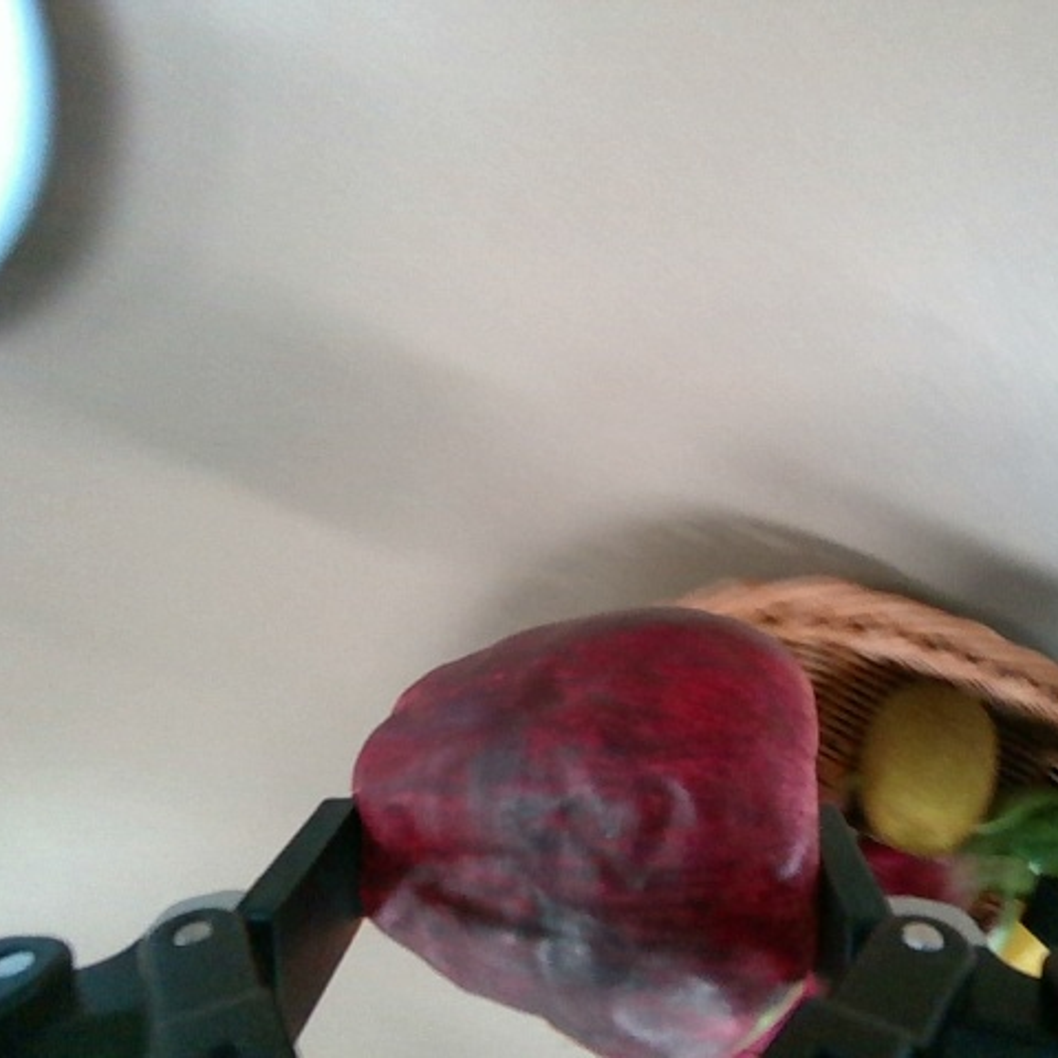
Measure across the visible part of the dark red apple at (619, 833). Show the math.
Physical span: about 7.0 cm
Edge pixels: (366, 833), (816, 833)
Apparent span = 816 - 366 = 450 px
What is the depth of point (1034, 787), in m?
0.34
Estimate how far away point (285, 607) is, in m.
0.36
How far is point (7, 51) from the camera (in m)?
0.28
